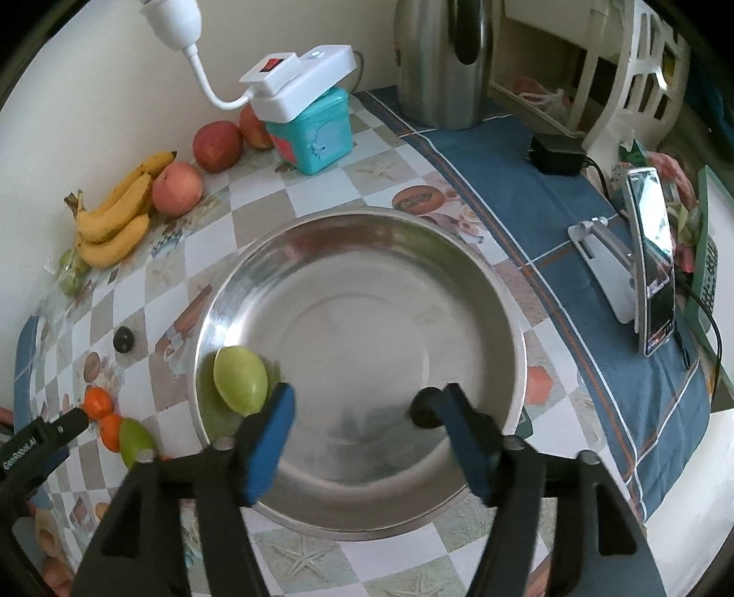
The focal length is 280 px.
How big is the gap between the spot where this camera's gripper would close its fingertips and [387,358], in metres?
0.072

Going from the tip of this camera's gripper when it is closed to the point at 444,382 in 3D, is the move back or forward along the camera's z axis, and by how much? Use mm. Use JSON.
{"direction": "forward", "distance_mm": 58}

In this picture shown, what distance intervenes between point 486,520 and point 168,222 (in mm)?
466

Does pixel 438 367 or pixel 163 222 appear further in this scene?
pixel 163 222

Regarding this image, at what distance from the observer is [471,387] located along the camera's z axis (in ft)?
0.593

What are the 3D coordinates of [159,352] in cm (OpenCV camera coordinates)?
(-20.4, 3.7, 22.4)

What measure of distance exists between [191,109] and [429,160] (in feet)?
1.188

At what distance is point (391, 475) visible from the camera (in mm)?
167

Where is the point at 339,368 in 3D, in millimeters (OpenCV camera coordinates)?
(-19, 38, 201)

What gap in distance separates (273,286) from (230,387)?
0.312ft

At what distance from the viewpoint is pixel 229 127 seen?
284mm

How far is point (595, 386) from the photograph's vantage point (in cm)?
16.8

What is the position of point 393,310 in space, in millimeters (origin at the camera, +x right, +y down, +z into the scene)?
(21, -4, 212)

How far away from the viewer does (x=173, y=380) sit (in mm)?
211

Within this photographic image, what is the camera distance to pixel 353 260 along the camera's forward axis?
9.01 inches

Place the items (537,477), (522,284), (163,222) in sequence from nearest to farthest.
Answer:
(537,477) → (522,284) → (163,222)

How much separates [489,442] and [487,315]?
0.126 m

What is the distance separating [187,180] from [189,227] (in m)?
0.059

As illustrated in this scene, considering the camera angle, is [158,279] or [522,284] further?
[158,279]

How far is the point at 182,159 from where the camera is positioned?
0.334m

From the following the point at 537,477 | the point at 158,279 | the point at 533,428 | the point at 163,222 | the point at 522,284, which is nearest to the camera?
the point at 537,477

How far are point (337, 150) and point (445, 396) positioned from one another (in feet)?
0.934

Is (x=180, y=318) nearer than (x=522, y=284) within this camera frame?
No

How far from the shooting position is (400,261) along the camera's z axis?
0.221 metres

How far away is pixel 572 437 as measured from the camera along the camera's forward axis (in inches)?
6.18

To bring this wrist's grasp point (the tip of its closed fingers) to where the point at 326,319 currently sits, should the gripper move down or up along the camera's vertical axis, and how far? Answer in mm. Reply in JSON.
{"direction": "up", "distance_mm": 33}

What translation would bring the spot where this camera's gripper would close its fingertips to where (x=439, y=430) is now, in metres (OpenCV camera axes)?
(0.049, 0.041, 0.046)
